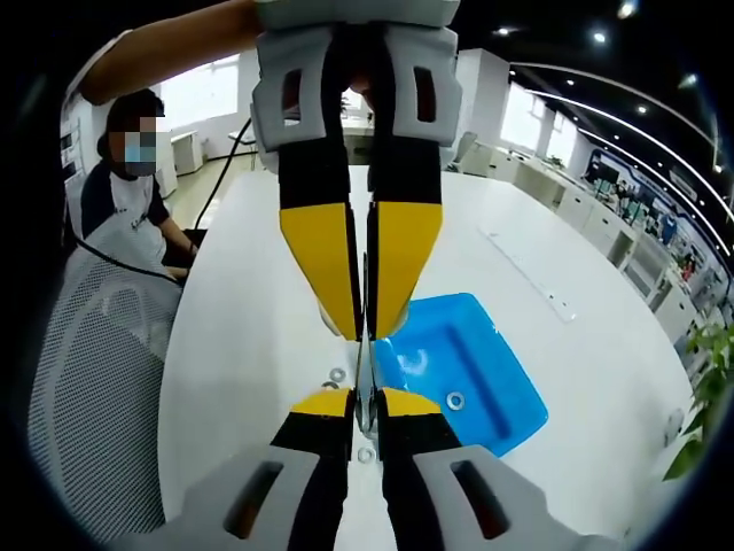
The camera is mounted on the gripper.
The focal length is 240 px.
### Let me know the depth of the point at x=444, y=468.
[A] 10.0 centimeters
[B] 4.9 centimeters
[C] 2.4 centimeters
B

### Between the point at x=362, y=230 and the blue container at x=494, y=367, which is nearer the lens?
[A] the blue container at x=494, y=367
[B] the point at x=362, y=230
A

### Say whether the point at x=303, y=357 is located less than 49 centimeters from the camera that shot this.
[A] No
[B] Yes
B

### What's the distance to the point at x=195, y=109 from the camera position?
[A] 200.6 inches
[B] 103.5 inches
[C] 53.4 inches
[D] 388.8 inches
B

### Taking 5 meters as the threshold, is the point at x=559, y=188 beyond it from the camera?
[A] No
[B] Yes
A

